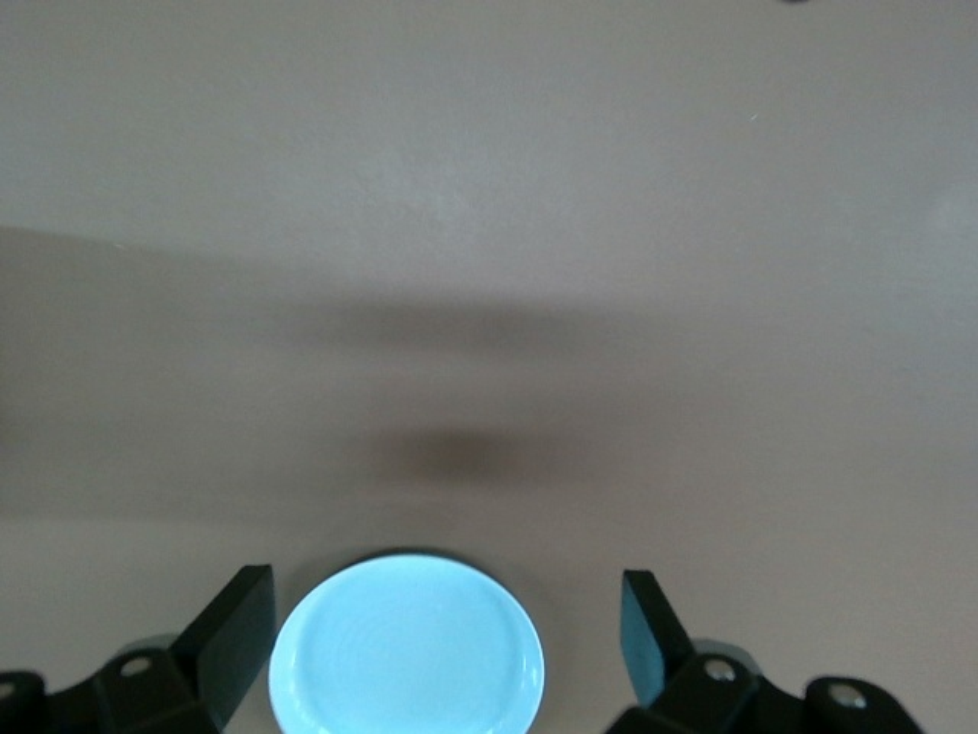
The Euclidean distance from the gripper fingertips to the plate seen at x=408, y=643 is 285 millimeters.
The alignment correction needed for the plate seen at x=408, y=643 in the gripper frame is 46 millimeters left and 159 millimeters down.
